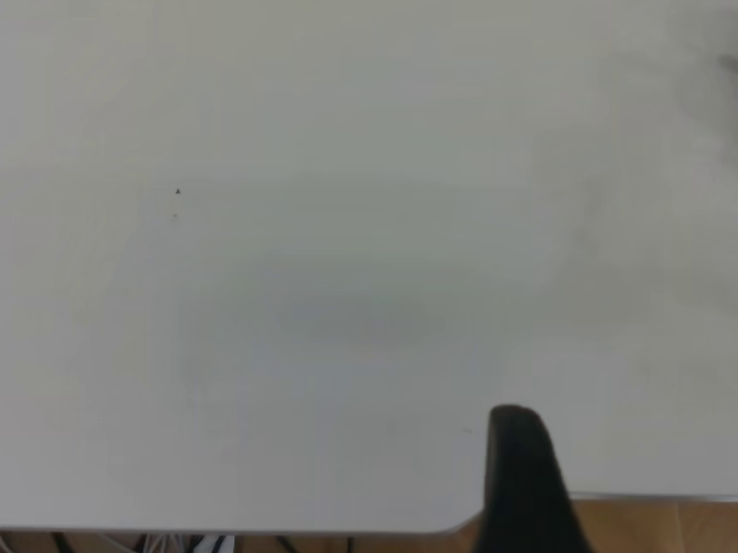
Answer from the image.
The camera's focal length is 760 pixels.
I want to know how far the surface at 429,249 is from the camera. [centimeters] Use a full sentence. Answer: Measured from the camera, the surface at 429,249 is 53.3 cm away.
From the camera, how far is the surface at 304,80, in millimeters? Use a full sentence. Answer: The surface at 304,80 lies at roughly 601 mm from the camera.
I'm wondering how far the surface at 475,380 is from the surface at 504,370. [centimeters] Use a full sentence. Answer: The real-world distance between the surface at 504,370 and the surface at 475,380 is approximately 2.0 cm.
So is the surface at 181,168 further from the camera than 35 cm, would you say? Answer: yes
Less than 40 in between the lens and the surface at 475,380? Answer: yes
